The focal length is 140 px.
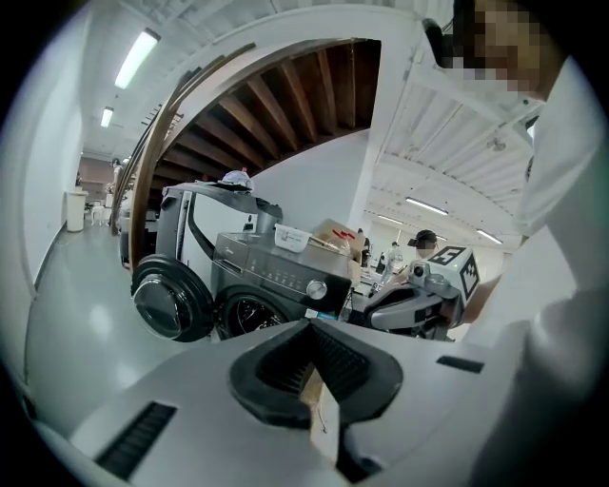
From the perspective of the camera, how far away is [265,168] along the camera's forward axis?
1.98 meters

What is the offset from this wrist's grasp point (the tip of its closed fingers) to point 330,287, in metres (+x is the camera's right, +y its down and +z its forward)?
(0.070, 0.084, 0.340)

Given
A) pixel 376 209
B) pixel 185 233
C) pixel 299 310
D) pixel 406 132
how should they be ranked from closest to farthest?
1. pixel 299 310
2. pixel 185 233
3. pixel 406 132
4. pixel 376 209

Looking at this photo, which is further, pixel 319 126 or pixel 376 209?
pixel 376 209

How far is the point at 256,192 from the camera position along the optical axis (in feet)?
6.81

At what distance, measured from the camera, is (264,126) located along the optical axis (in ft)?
4.33

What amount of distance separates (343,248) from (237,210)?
912 mm

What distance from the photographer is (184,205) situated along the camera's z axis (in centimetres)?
72.7

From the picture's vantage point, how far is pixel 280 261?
0.49 meters

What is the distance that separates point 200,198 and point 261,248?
59.2cm

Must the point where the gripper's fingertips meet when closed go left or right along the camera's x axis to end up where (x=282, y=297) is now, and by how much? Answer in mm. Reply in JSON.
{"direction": "left", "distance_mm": 95}

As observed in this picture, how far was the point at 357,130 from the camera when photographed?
160.2cm

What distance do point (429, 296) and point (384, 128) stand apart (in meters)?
2.03

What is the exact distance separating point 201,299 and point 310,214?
1673mm

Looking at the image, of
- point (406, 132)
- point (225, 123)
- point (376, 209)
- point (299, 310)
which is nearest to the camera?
point (299, 310)

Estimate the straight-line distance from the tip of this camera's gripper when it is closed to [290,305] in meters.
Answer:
0.41

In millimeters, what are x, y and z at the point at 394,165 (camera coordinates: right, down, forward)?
(1563, -1419, 2135)

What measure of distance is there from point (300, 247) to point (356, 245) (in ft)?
4.09

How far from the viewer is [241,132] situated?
126.5 cm

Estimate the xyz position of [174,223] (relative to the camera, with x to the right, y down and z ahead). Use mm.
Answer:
(-864, -147, 739)

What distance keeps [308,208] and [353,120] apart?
1310 millimetres

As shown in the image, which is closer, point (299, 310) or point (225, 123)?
point (299, 310)

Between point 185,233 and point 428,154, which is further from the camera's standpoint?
point 428,154

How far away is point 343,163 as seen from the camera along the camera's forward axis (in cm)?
178.9

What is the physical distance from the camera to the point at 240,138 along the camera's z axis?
52.90 inches

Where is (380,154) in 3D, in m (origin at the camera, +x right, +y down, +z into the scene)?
(1.174, -1.456, 1.924)

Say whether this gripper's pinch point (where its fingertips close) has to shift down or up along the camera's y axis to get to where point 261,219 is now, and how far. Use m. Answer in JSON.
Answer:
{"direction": "up", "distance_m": 0.330}
